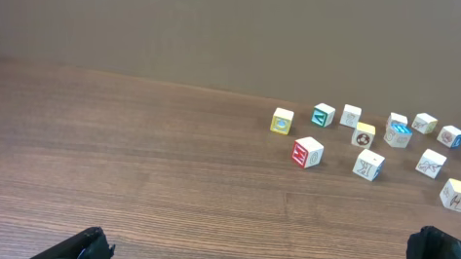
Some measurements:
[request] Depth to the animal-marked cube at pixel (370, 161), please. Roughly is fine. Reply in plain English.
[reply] The animal-marked cube at pixel (370, 161) is at a depth of 0.44 m.
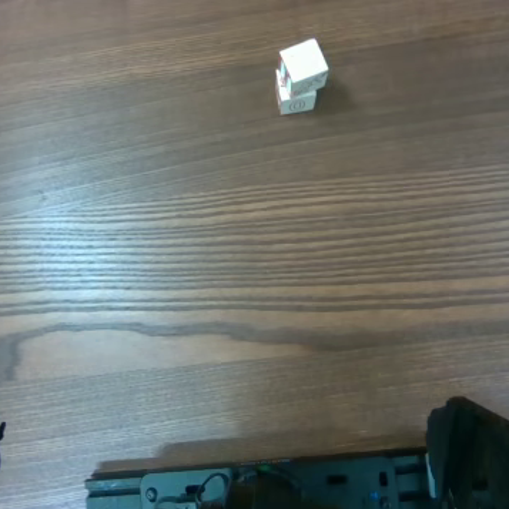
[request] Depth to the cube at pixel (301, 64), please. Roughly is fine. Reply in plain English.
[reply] The cube at pixel (301, 64) is at a depth of 0.36 m.
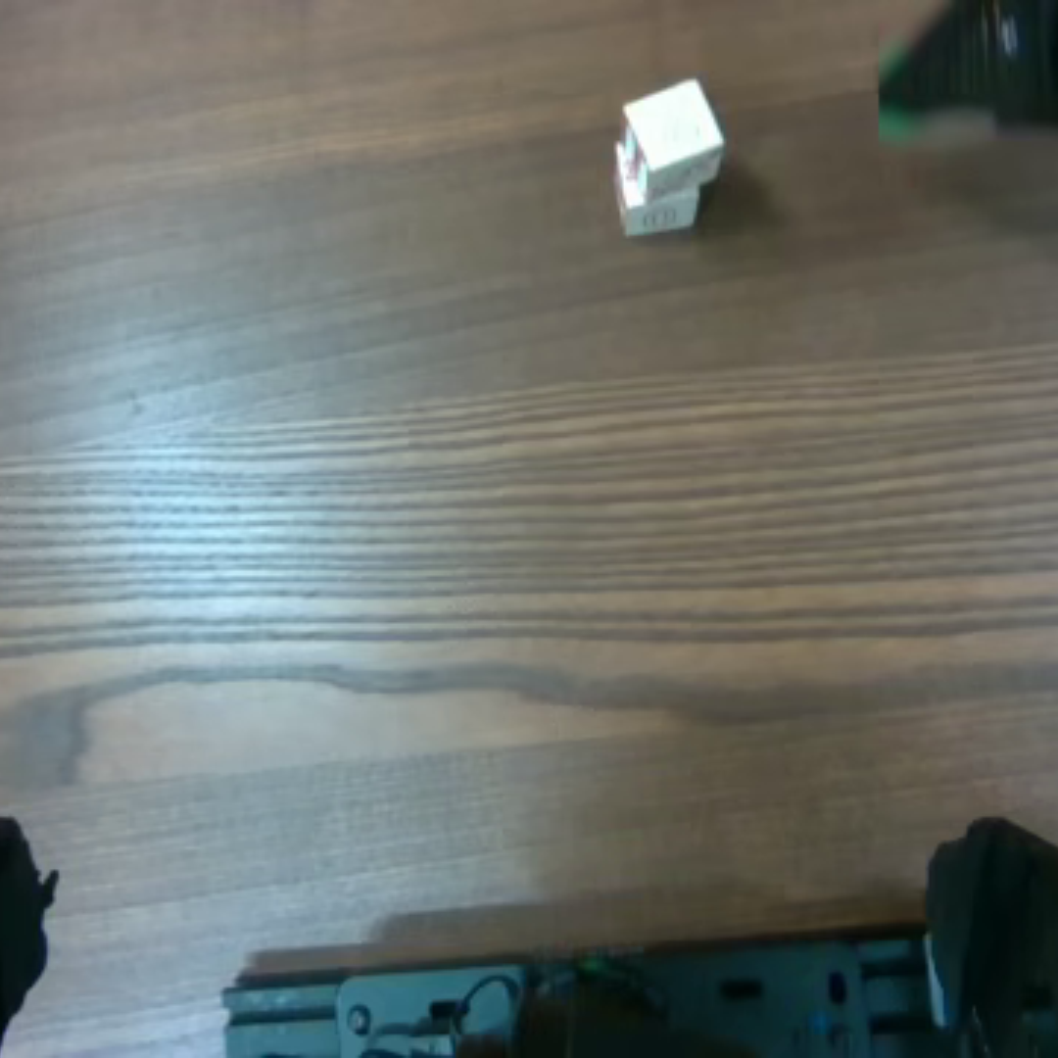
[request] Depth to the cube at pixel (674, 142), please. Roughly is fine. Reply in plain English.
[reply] The cube at pixel (674, 142) is at a depth of 0.36 m.
